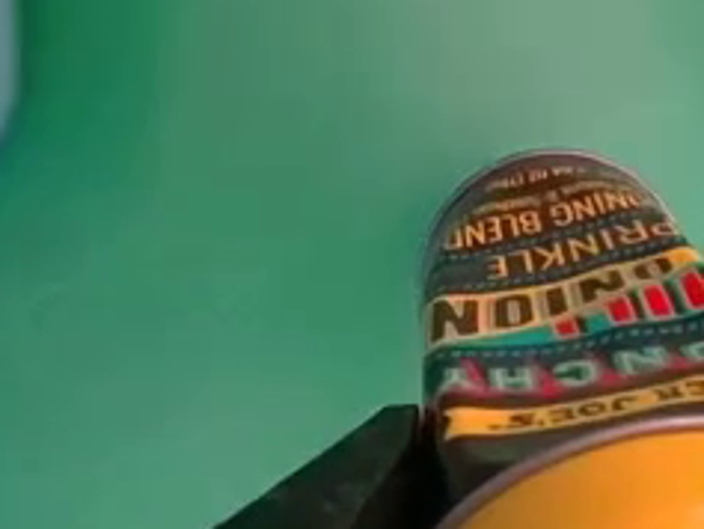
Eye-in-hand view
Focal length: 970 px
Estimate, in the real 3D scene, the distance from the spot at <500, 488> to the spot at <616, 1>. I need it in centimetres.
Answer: 17.0 centimetres.
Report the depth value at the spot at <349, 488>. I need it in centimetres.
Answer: 8.3 centimetres.
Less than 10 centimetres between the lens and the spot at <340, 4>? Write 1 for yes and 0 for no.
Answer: 0
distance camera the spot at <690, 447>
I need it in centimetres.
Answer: 7.5 centimetres.
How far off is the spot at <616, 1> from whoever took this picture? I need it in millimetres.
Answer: 221 millimetres.
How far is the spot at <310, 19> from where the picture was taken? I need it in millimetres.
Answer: 221 millimetres.
